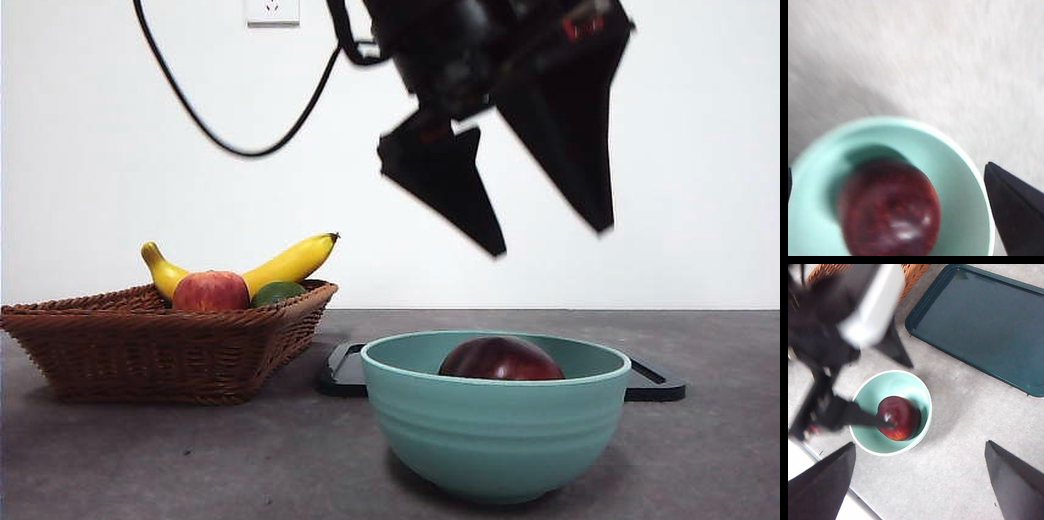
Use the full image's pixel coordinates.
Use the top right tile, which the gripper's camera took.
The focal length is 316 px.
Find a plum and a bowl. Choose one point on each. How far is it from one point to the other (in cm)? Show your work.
Plum: at (887, 211), depth ~ 16.8 cm
Bowl: at (961, 173), depth ~ 18.8 cm
Offset in the image plane ~ 4.6 cm
Depth offset = 18.8 - 16.8 = 2.0 cm
Straight-line distance = sqrt(offset in the image plane**2 + depth offset**2) = sqrt(4.6**2 + 2.0**2) = 5.0 cm
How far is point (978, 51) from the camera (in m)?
0.243
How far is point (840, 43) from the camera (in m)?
0.227
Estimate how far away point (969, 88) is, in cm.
24.0
